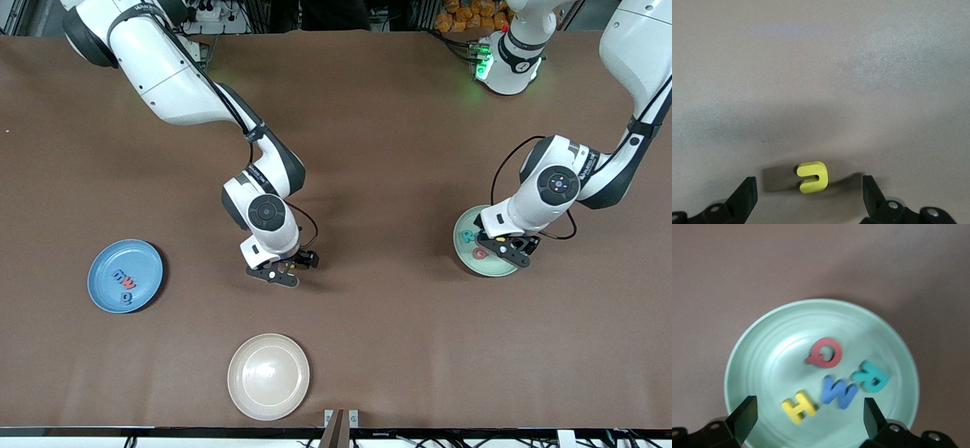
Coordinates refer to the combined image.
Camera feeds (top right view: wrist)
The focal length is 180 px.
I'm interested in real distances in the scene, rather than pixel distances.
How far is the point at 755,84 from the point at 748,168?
7.2 centimetres

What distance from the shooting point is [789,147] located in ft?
0.498

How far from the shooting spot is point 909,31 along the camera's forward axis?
142mm

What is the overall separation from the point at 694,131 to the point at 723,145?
27 millimetres

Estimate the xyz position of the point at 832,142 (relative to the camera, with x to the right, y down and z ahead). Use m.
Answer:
(0.009, 0.025, 0.151)

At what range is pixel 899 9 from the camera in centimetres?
14.1

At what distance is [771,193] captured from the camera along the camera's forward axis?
0.512 feet

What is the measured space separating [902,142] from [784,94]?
10.6 centimetres

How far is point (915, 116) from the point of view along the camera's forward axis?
0.487 ft

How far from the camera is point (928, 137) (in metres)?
0.150

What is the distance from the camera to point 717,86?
147 millimetres

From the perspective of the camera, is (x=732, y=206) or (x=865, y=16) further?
(x=865, y=16)

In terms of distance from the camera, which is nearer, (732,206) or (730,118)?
(732,206)

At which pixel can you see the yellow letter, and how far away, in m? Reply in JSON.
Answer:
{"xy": [822, 176], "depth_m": 0.146}

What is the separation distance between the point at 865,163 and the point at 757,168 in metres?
0.092

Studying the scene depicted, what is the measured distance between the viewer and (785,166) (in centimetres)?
15.4

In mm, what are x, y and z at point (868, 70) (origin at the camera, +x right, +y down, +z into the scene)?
(37, -34, 145)
